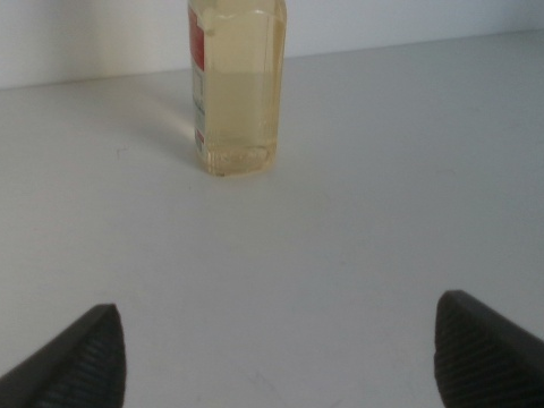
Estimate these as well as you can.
Distance of the surface at [231, 245] from camera < 27 cm? True or false?
False
What's the camera's distance to the surface at [5, 365], in centimeters? Tell me briefly.
27.2 cm from the camera.
How far does the camera sit from the surface at [268, 122], in centimeters? Tell me briefly.
Close to 39.2 cm.
Compare the surface at [206, 296] with the surface at [513, 192]: which one is closer to the camera? Answer in a sentence.
The surface at [206, 296] is the nearer one.
Is the camera more than 20 cm away from the surface at [365, 204]? True or false?
True
